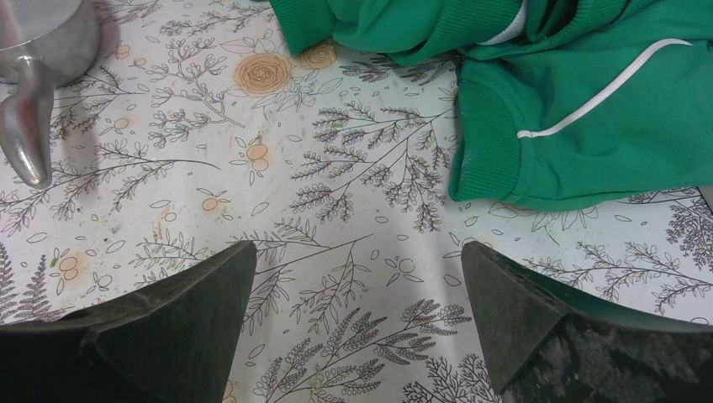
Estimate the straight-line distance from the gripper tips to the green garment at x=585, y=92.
5.3 inches
